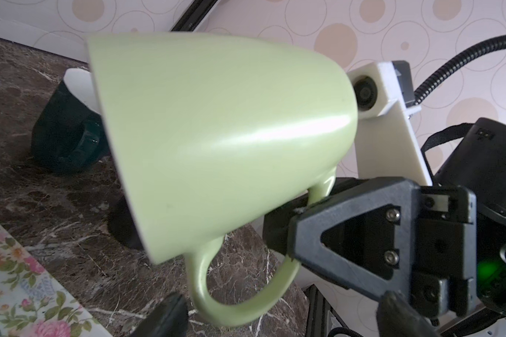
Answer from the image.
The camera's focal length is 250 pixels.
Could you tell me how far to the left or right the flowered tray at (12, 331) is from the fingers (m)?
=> Left by 0.22 meters.
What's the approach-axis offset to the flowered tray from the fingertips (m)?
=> 0.06 meters.
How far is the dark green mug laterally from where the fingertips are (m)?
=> Left by 0.25 meters.
